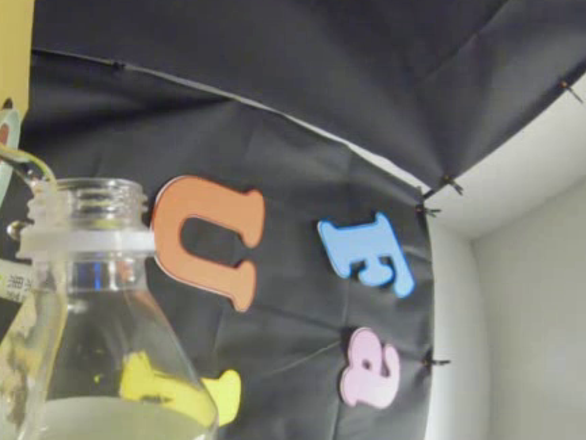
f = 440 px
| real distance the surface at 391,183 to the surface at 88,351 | 60.4 inches |
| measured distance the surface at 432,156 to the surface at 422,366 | 31.1 inches |
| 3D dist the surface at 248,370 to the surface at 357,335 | 14.8 inches |
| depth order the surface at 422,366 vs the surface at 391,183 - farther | the surface at 391,183 |
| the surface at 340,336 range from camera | 44.0 inches |
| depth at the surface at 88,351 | 3.3 inches |
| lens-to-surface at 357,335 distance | 45.5 inches |
